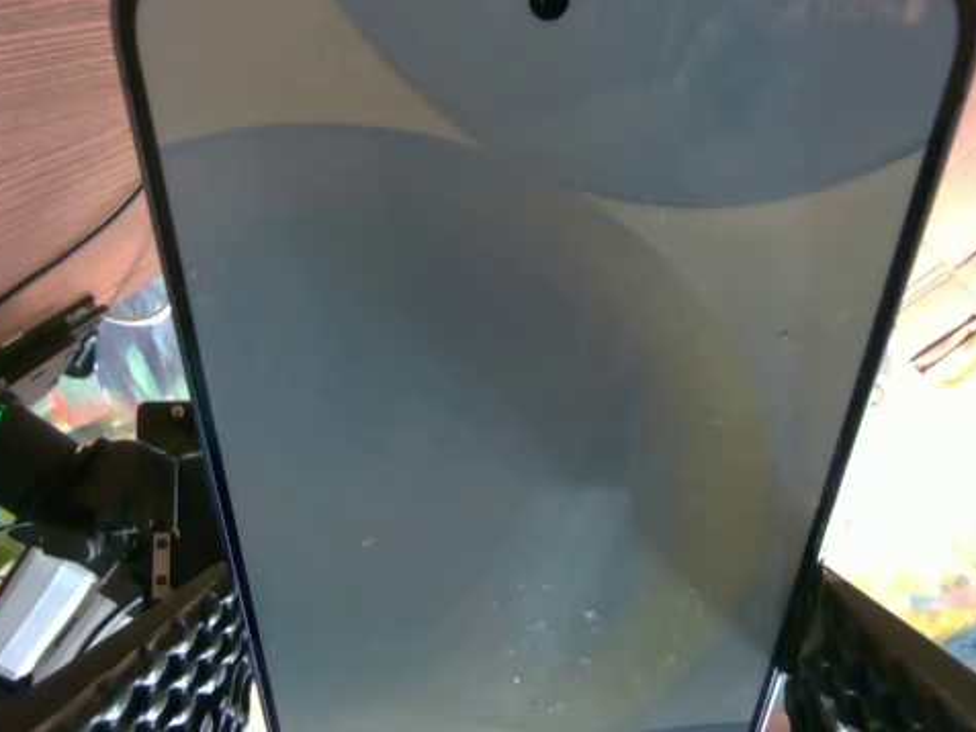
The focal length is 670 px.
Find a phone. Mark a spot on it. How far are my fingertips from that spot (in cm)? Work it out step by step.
Where the fingertips would meet: at (488, 600), depth ~ 9.5 cm
Phone: at (541, 211), depth ~ 6.4 cm
Forward = object depth - fingertip depth = 6.4 - 9.5 = -3.1 cm
Right of the fingertips ~ 0.5 cm
Down from the fingertips ~ -4.8 cm
Distance = sqrt(forward**2 + right**2 + down**2) = sqrt((-3.1)**2 + 0.5**2 + (-4.8)**2) = 5.7 cm
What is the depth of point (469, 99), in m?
0.06
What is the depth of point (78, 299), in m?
0.56
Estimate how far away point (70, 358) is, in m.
0.55
